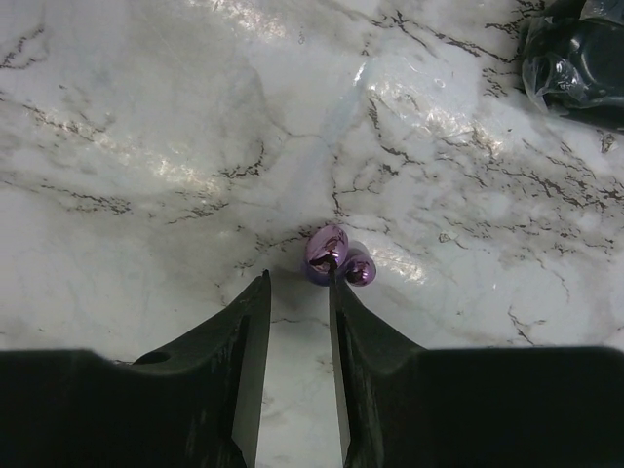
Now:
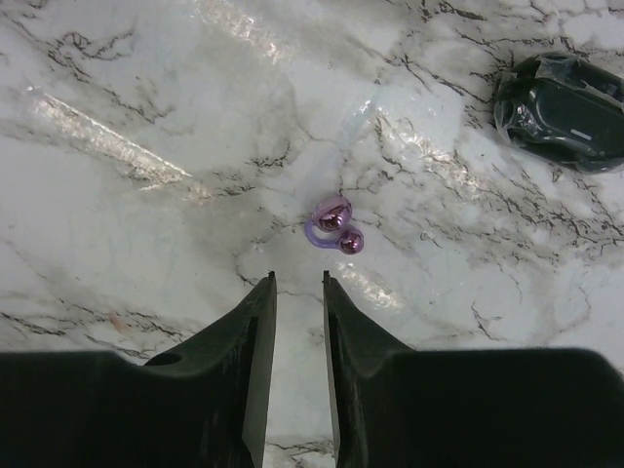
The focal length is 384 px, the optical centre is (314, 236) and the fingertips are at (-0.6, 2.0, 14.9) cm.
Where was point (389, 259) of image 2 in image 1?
[403, 269]
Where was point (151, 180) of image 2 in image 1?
[103, 210]
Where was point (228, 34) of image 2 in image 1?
[165, 15]
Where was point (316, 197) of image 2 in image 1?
[305, 207]
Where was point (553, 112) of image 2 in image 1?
[606, 64]
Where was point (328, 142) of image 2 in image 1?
[311, 138]
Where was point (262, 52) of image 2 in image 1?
[212, 32]
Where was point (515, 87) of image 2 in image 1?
[550, 36]
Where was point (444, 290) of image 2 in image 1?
[473, 296]
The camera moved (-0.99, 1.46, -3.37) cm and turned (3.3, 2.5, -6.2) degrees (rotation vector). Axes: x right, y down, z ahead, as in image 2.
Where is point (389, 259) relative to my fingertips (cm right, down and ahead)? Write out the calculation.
Match in image 1: (403, 269)
Lens distortion: small
Corrected for the turn = (403, 269) rotated by (-3.3, -2.5, 6.2) degrees = (381, 300)
Disparity in y = 300 - 259 = 41 px
Pixels from centre = 300 - 236 = 64 px
Depth = (focal length * move down - pixels from centre * move ahead) / disparity = (384 * 1.46 - 64 * (-3.37)) / 41 = (560.64 - (-215.68)) / 41 = 776.32 / 41 = 18.9 cm
Right of the camera = (x - centre x) * depth / focal length = (389 - 314) * 18.9 / 384 = 3.7 cm
Down from the camera = (y - centre y) * depth / focal length = (259 - 236) * 18.9 / 384 = 1.1 cm
From the fingertips = (right, down, depth) - fingertips = (3.7, 1.1, 18.9) - (-0.6, 2.0, 14.9) = (4.3, -0.9, 4.0) cm
Between the fingers? no
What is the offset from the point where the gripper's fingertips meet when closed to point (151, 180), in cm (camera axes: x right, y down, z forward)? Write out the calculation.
Match in image 1: (103, 210)
Lens distortion: small
Corrected for the turn = (103, 210) rotated by (-3.3, -2.5, 6.2) degrees = (85, 208)
Disparity in x = 85 - 151 = -66 px
Pixels from centre = 85 - 314 = -229 px
Depth = (focal length * move right - pixels from centre * move ahead) / disparity = (384 * (-0.99) - (-229) * (-3.37)) / (-66) = (-380.16 - 771.73) / (-66) = -1151.89 / (-66) = 17.5 cm
Right of the camera = (x - centre x) * depth / focal length = (151 - 314) * 17.5 / 384 = -7.4 cm
Down from the camera = (y - centre y) * depth / focal length = (180 - 236) * 17.5 / 384 = -2.6 cm
From the fingertips = (right, down, depth) - fingertips = (-7.4, -2.6, 17.5) - (-0.6, 2.0, 14.9) = (-6.8, -4.6, 2.6) cm
Between the fingers? no
